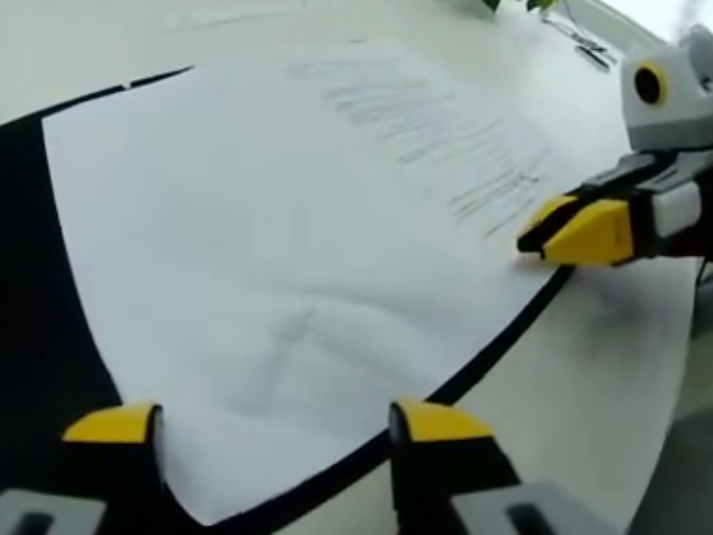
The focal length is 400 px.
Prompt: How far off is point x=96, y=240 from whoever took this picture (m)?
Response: 0.165

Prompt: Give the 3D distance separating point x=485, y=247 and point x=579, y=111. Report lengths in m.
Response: 0.391

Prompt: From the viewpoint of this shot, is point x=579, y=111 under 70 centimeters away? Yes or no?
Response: Yes.

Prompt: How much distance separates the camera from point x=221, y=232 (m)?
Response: 0.185

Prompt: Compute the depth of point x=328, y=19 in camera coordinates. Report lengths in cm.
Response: 44.7

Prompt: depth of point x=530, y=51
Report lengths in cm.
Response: 60.8

